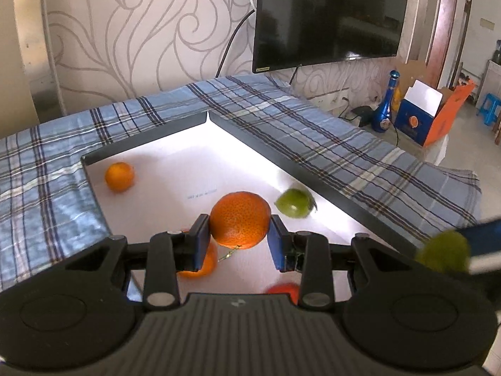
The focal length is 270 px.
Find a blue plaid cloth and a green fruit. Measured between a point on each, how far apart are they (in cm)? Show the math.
Blue plaid cloth: pixel (28, 192), depth ≈ 25.6 cm
Green fruit: pixel (295, 203), depth ≈ 23.7 cm
Offset in the image plane ≈ 32.0 cm
Depth offset = 25.6 − 23.7 = 1.9 cm
Total distance = √(offset in the image plane² + depth offset²) = √(32.0² + 1.9²) = 32.1 cm
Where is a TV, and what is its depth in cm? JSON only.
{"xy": [328, 1], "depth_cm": 64.9}
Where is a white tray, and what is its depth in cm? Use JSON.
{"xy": [177, 164], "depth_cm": 31.2}
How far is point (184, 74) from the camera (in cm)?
62.1
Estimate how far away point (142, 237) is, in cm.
22.5
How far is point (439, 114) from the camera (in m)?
1.014
